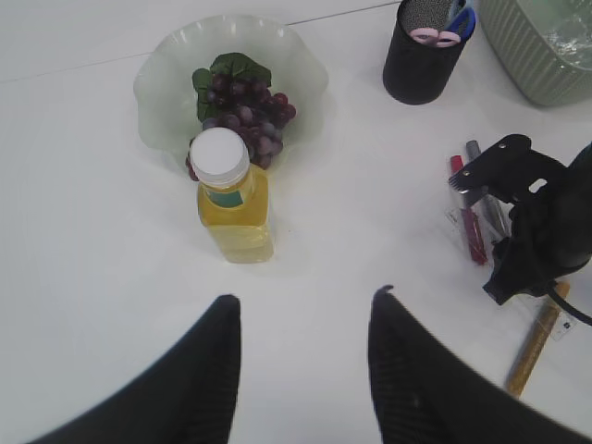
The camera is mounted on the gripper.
Q: If you faced the camera, which of your ears, left or right, would be farther from the scissors @ 439,30?
A: right
Q: Because of the scissors @ 439,30, which side of the frame is the safe lane, right or left?
A: left
Q: In the picture, is moving to the black pen holder @ 421,69 from the centre a move towards or away from the right edge?
A: towards
